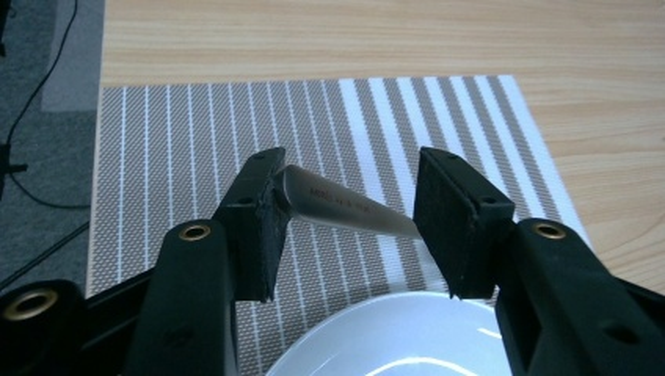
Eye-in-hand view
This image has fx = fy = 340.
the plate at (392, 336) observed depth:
0.174 m
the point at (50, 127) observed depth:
0.912 m
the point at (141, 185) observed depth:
0.195 m
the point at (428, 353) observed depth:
0.179 m
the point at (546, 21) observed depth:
0.322 m
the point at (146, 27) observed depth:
0.236 m
